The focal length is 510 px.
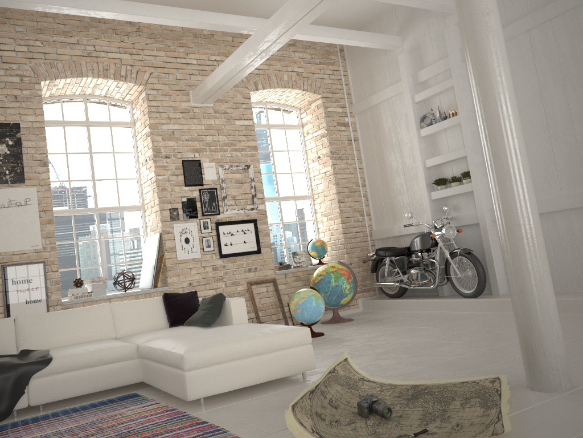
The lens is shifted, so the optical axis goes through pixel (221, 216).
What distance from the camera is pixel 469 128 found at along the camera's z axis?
6.92 meters

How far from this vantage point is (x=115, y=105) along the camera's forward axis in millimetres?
7825

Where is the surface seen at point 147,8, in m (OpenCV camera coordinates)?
(-0.90, -2.50, 6.12)

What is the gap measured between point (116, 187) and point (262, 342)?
4377mm

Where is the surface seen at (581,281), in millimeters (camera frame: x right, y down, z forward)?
(4206, 759, 5929)

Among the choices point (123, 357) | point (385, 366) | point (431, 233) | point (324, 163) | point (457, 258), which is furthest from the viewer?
point (324, 163)

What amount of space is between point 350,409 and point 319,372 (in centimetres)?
124

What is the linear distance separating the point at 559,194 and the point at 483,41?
3.79m

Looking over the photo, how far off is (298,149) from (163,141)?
2.95 m

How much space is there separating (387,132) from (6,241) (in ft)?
19.9

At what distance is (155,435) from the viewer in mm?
3181

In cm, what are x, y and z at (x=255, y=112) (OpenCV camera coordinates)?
(60, -183, 896)

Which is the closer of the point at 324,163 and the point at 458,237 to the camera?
the point at 458,237

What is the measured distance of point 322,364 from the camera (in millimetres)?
4649

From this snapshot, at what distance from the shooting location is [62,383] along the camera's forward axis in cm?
426

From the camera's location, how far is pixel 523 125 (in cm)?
641

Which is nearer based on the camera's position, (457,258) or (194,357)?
(194,357)

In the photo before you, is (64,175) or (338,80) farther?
(338,80)

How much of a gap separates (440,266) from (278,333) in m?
4.16

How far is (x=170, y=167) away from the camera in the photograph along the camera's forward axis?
7.31 m

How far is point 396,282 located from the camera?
7822 mm

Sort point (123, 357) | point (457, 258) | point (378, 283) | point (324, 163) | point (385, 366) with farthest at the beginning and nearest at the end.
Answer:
point (324, 163) → point (378, 283) → point (457, 258) → point (123, 357) → point (385, 366)

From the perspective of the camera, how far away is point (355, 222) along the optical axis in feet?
28.5
